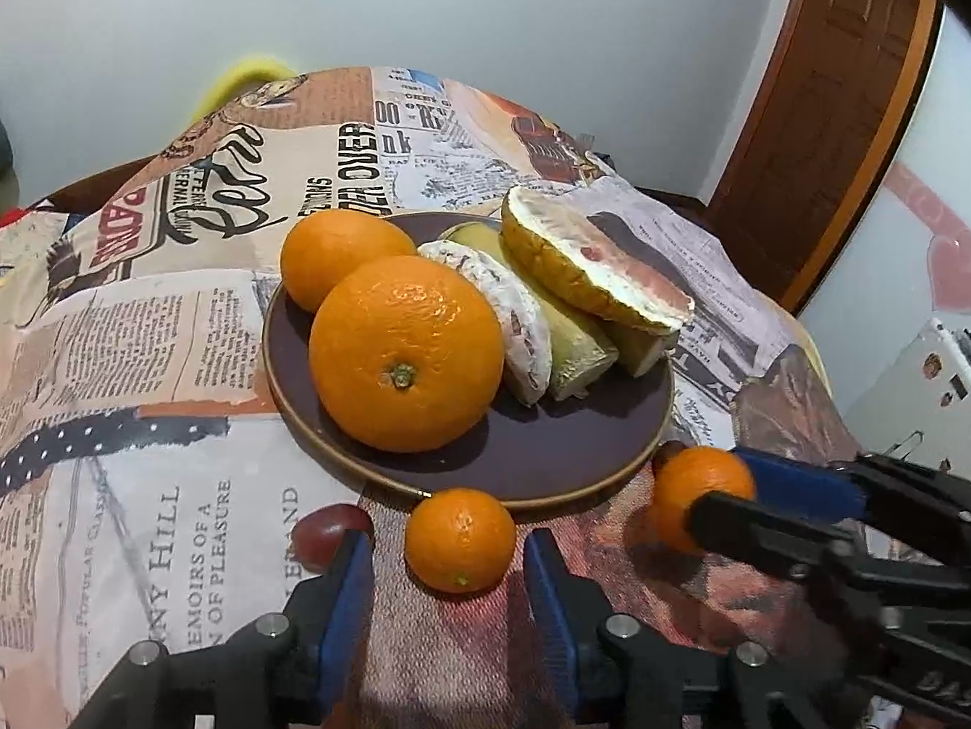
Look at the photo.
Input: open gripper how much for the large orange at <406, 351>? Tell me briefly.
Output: Just about 63 millimeters.
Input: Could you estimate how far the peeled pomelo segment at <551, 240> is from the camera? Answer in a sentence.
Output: It's 169 millimeters away.
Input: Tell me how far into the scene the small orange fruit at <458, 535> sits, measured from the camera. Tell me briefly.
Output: Approximately 122 millimeters.
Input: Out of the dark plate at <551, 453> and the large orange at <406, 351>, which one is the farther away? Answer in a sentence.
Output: The dark plate is the more distant one.
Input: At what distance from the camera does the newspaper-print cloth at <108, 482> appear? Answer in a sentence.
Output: The newspaper-print cloth at <108, 482> sits about 132 millimeters away.
